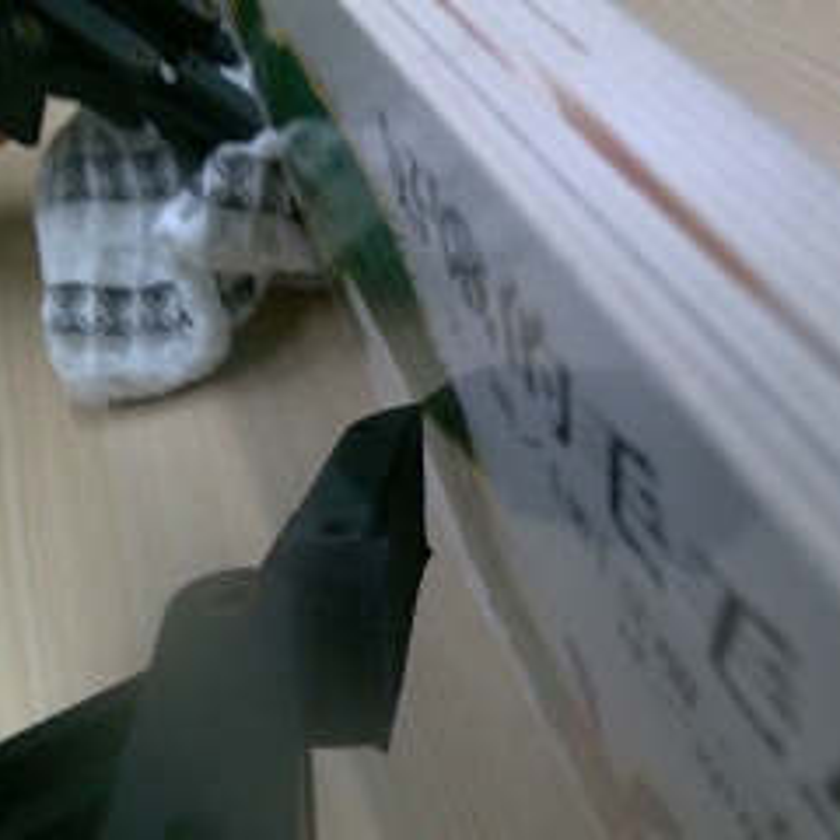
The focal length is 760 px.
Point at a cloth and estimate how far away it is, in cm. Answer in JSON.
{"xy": [173, 239], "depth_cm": 17.7}
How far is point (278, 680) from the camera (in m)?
0.06
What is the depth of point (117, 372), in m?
0.20
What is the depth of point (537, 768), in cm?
13.7
